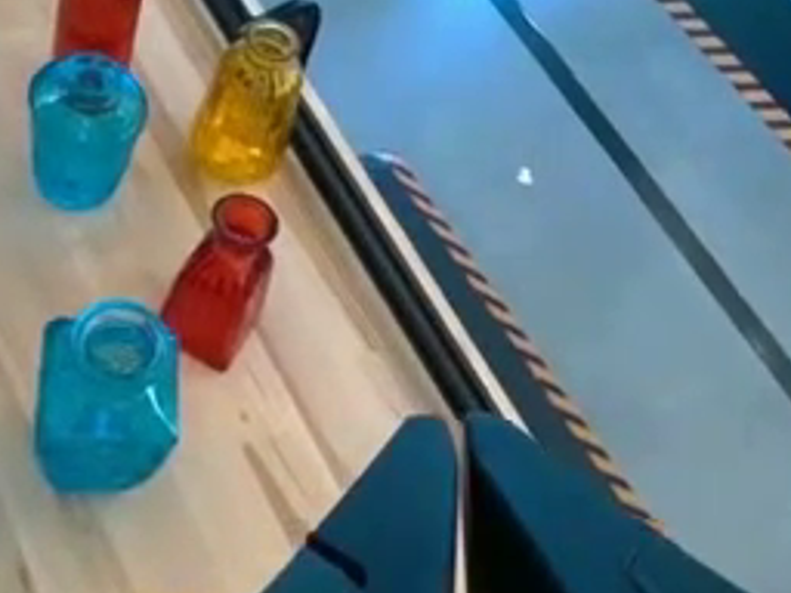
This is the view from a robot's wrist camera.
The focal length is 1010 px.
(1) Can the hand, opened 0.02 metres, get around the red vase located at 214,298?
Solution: Nope.
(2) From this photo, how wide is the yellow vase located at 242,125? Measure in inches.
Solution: 2.2 inches.
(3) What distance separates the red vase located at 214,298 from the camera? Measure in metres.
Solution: 0.570 metres.
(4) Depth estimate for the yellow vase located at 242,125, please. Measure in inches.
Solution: 26.1 inches.
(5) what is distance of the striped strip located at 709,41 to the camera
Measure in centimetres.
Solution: 259.8 centimetres.
